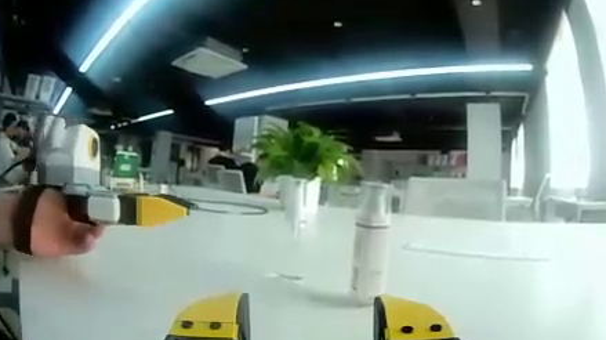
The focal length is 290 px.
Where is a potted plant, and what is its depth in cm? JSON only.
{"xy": [304, 152], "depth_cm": 95.4}
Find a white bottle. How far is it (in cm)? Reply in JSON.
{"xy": [374, 201], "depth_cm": 27.3}
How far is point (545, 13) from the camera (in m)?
2.245
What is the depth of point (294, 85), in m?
4.524
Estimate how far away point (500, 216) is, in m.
1.007
